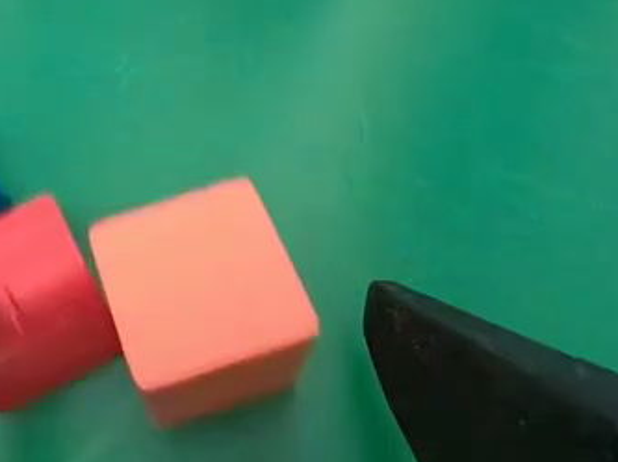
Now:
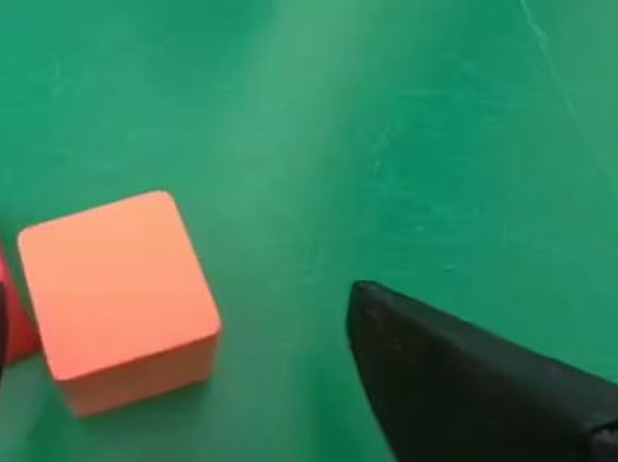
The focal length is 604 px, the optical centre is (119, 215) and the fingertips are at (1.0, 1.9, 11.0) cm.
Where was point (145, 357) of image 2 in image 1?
[233, 363]
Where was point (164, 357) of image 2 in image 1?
[254, 363]
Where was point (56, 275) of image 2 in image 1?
[134, 274]
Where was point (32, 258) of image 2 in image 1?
[105, 256]
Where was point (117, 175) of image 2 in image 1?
[192, 164]
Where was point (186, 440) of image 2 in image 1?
[269, 452]
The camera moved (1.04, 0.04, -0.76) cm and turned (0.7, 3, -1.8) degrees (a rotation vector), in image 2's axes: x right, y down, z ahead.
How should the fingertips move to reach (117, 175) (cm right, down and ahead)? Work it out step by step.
Same point in image 1: (192, 164)
Lens distortion: small
Without the rotation = (192, 164) rotated by (-0.7, -3, 1.8) degrees = (161, 173)
Shift in x = 161 - 117 = 44 px
Pixels from centre = 161 - 119 = 42 px
Depth = (focal length * move right - pixels from centre * move ahead) / shift = (604 * 1.04 - 42 * (-0.76)) / 44 = (628.16 - (-31.92)) / 44 = 660.08 / 44 = 15.0 cm
Right of the camera = (x - centre x) * depth / focal length = (117 - 119) * 15.0 / 604 = 0.0 cm
Down from the camera = (y - centre y) * depth / focal length = (175 - 215) * 15.0 / 604 = -1.0 cm
Offset = (right, down, depth) - fingertips = (0.0, -1.0, 15.0) - (1.0, 1.9, 11.0) = (-1.0, -2.9, 4.0) cm
Between the fingers? no
